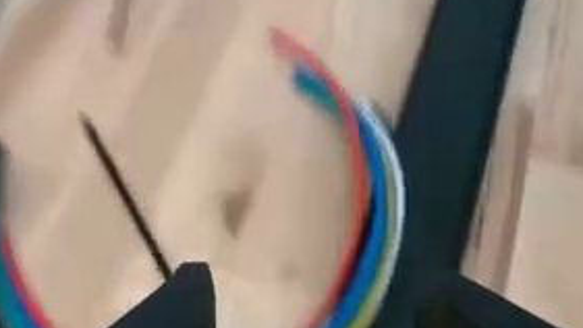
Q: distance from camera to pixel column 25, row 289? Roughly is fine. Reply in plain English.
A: Relative to the camera, pixel column 25, row 289 sits at a depth of 32 centimeters.
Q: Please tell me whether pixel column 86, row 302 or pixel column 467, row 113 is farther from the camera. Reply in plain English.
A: Of pixel column 86, row 302 and pixel column 467, row 113, the more remote from the camera is pixel column 467, row 113.
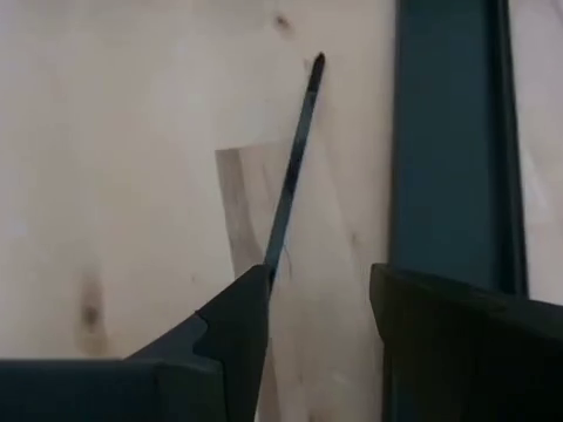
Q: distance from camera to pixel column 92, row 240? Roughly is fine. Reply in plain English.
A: Relative to the camera, pixel column 92, row 240 sits at a depth of 14 centimeters.
